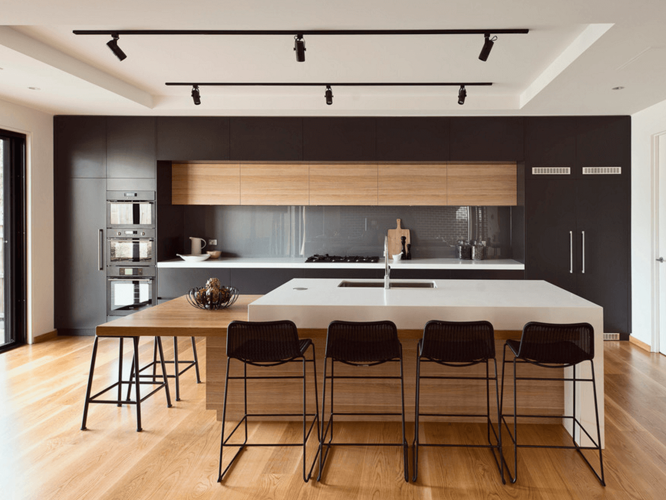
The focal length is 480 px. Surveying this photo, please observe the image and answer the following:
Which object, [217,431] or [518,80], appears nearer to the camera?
[217,431]

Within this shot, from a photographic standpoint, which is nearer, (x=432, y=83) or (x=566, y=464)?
(x=566, y=464)

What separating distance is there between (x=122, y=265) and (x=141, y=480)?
377cm

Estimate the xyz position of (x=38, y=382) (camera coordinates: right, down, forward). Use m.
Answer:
(-2.51, 1.13, 4.20)

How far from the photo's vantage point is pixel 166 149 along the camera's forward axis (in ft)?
19.1

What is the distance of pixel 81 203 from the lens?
19.3ft

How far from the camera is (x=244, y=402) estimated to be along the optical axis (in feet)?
10.2

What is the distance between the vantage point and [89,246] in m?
5.89

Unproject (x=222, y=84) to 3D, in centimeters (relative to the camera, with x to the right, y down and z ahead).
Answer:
(-109, -164, 482)

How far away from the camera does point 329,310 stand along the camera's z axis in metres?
3.03

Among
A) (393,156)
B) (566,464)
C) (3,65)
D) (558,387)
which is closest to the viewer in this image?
(566,464)

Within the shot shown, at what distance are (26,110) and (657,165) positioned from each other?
22.4 ft

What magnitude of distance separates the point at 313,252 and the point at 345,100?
208 cm

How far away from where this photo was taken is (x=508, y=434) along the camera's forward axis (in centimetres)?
314

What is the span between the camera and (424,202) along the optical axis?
19.5ft

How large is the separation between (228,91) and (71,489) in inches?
157

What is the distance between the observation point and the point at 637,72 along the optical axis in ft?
12.7

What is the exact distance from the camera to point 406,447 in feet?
8.73

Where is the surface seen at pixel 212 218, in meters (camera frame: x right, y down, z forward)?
(-1.60, -0.42, 6.50)

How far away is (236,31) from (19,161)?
3.47 m

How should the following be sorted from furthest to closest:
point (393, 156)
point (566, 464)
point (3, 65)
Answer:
point (393, 156) → point (3, 65) → point (566, 464)

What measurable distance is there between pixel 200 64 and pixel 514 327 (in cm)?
344

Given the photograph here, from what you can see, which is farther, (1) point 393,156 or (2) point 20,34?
(1) point 393,156
